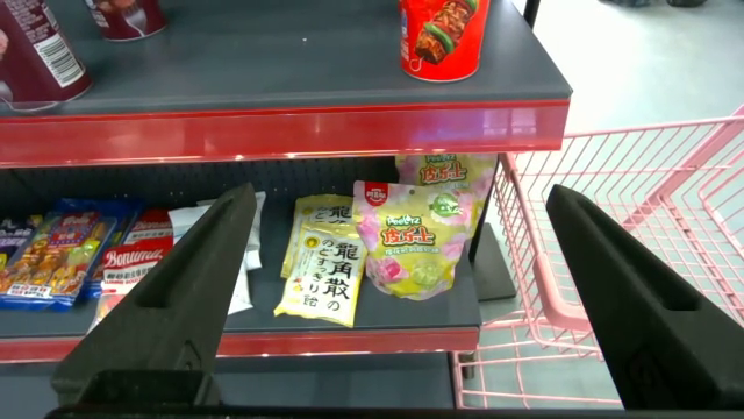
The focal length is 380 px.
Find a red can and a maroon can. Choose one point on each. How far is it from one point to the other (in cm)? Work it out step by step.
Red can: at (443, 25), depth ≈ 27.7 cm
Maroon can: at (130, 19), depth ≈ 38.1 cm
Difference in the image plane ≈ 29.9 cm
Depth difference = 38.1 - 27.7 = 10.4 cm
Distance = sqrt(difference in the image plane^2 + depth difference^2) = sqrt(29.9^2 + 10.4^2) = 31.7 cm
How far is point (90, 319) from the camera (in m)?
0.64
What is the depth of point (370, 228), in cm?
57.1
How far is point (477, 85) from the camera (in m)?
0.30
